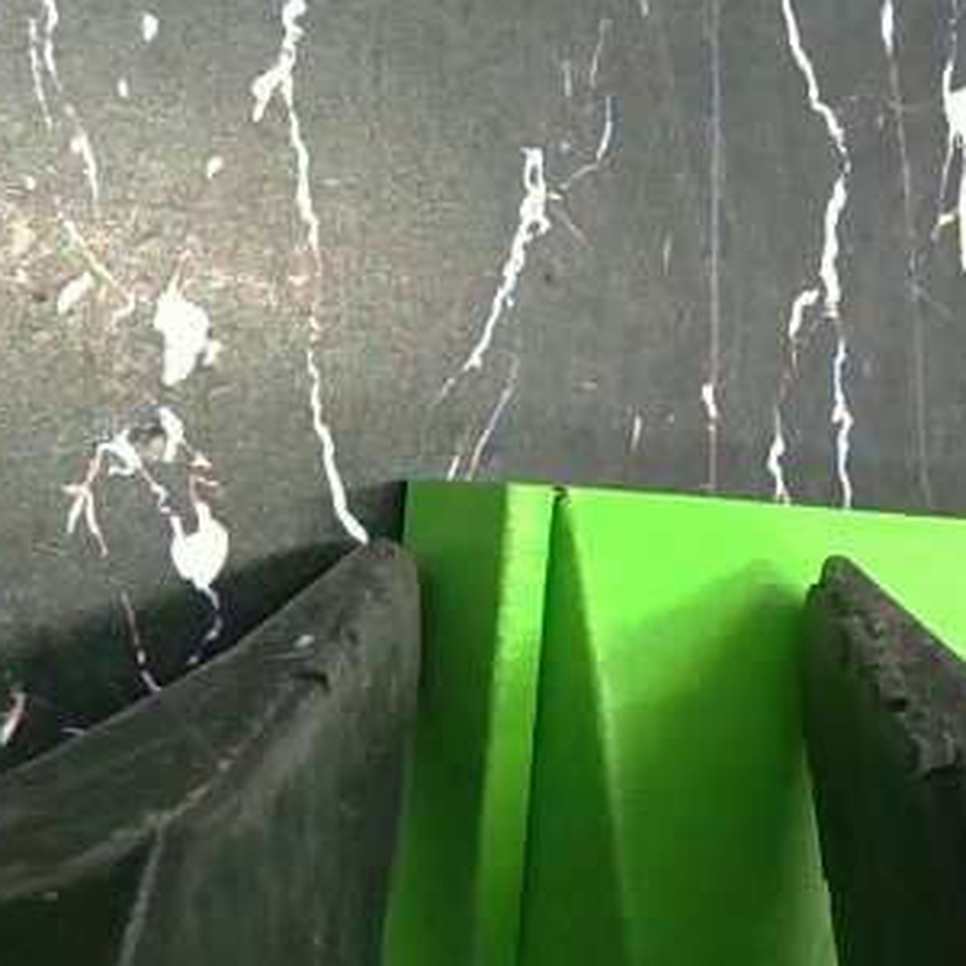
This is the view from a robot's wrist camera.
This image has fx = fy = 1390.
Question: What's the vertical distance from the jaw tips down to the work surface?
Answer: roughly 2 centimetres

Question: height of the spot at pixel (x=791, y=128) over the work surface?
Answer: roughly 0 centimetres

